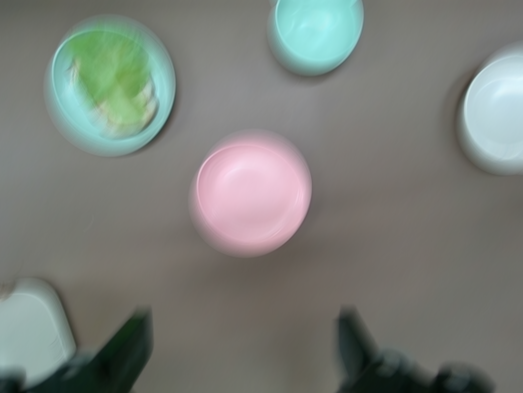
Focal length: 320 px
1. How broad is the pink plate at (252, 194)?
About 19.8 cm
